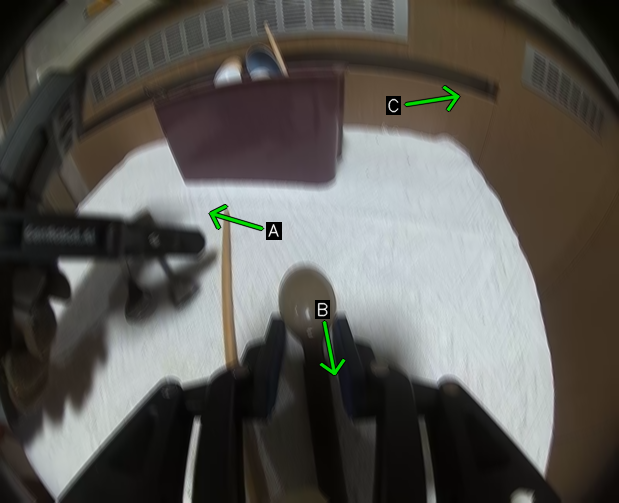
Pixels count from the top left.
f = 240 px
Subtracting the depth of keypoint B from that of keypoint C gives 116 mm.
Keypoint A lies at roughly 198 mm from the camera.
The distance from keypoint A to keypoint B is 166 mm.
